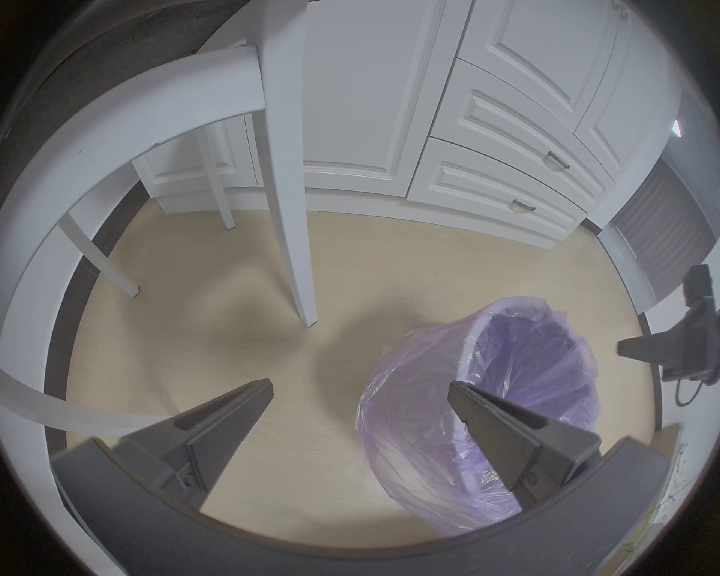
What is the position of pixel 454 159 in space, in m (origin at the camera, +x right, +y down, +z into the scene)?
(0.231, -0.314, 0.390)

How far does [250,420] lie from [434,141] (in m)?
0.531

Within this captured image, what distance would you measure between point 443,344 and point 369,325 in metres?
0.249

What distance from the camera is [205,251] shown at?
42.4cm

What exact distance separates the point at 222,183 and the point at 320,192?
0.271m

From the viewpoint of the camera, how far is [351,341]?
1.224 feet

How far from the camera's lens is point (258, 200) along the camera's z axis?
488mm

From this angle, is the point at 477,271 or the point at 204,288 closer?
the point at 204,288

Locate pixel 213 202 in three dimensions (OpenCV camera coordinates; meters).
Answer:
(-0.439, -0.259, 0.470)

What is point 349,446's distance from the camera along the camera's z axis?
276mm

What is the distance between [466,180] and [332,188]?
35.6cm

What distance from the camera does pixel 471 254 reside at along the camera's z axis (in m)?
0.556

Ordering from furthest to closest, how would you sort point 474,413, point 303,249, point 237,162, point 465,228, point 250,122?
point 465,228 > point 237,162 > point 250,122 > point 303,249 > point 474,413

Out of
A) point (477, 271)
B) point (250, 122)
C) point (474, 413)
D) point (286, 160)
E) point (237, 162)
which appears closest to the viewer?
point (474, 413)

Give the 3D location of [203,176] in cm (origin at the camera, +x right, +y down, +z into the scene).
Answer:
(-41.4, -29.8, 38.2)

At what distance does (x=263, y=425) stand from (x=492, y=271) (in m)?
0.701

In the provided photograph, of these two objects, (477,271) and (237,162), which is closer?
(237,162)

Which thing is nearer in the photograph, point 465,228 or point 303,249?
point 303,249

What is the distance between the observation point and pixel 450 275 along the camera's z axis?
49.7 cm

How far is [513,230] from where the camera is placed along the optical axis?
595mm

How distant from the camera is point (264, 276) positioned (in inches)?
16.36

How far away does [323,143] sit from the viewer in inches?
14.35

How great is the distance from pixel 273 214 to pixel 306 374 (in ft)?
0.925
